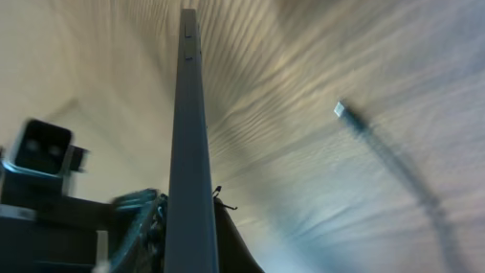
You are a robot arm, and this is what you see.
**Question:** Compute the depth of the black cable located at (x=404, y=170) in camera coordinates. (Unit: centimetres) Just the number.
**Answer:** 25.0

